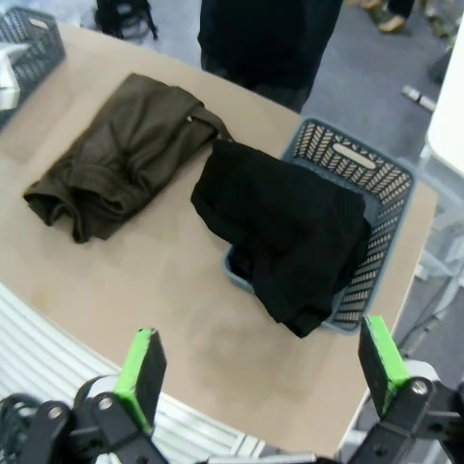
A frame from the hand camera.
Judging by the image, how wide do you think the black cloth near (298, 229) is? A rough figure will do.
0.17 m
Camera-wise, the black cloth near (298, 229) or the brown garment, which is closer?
the black cloth
